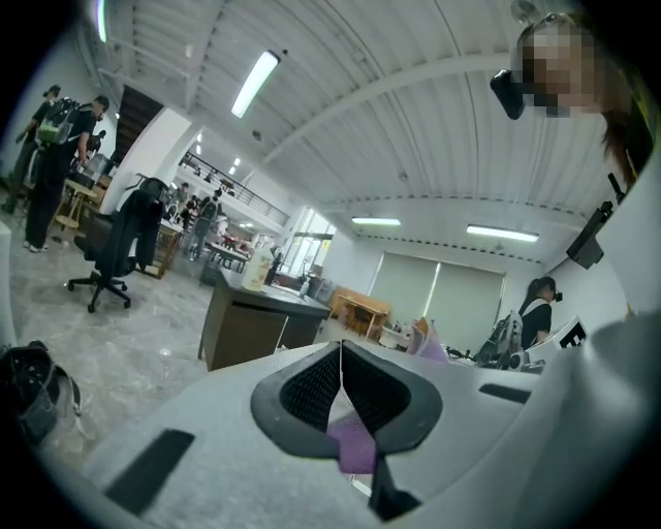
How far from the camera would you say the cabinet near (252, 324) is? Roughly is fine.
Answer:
31 inches
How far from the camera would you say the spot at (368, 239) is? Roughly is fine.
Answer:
206 inches
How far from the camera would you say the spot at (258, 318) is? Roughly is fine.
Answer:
32 inches
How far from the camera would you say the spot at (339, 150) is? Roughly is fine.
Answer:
86 inches
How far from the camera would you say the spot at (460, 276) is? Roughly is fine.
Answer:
137 inches
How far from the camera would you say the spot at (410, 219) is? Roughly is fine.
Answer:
130 inches
